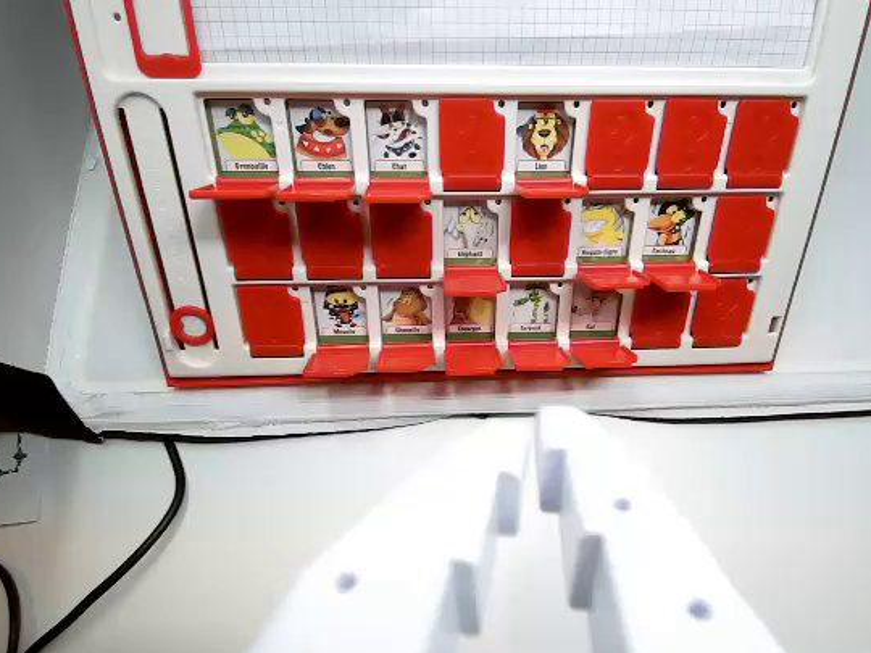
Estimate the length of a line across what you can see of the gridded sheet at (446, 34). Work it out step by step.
True span ~ 24.6 cm
Opposite edges: (199, 34), (810, 34)
Span in the image = 810 - 199 = 611 px
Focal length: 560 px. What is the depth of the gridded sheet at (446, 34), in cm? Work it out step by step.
Distance = focal length * true span / span in the image = 560 * 24.6 / 611 = 22.5 cm
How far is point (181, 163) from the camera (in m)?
0.24
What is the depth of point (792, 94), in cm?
24.0
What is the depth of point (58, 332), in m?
0.29
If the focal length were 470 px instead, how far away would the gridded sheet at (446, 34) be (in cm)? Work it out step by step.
Distance = focal length * true span / span in the image = 470 * 24.6 / 611 = 18.9 cm
